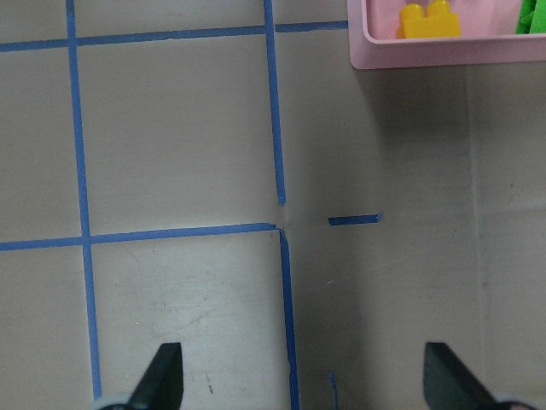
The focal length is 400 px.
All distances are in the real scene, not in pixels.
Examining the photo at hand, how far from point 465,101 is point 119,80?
1.394 feet

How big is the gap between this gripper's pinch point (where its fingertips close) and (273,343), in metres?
0.35

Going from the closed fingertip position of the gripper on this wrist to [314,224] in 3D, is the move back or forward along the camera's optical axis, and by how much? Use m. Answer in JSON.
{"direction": "forward", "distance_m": 0.326}

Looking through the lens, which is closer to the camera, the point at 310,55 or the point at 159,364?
the point at 159,364

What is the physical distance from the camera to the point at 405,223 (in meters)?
0.49

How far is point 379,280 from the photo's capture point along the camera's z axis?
1.600ft

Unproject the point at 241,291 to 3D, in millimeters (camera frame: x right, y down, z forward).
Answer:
(-42, 104, 486)

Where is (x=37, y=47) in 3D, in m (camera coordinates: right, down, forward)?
(-0.288, -0.193, 0.479)

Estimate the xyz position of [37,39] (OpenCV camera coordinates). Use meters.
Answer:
(-0.288, -0.203, 0.478)

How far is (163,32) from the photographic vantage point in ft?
1.58

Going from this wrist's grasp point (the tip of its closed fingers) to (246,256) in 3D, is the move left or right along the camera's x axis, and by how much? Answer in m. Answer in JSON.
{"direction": "left", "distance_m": 0.047}

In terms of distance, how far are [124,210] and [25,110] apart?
0.561 feet

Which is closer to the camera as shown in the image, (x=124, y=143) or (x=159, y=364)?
(x=159, y=364)

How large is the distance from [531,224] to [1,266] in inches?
25.73

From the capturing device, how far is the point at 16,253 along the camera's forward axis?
1.577 ft

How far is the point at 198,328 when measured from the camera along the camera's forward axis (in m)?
0.49

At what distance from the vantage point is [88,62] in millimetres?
480

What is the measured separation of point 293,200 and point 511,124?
0.29 meters

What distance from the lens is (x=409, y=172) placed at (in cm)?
48.7

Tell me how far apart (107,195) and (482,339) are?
1.623ft

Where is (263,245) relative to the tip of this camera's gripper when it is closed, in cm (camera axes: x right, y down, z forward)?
(-2.7, -1.0, 32.5)

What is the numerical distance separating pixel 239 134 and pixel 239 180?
5.6 centimetres

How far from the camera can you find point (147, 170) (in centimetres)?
48.3

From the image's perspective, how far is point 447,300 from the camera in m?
0.49
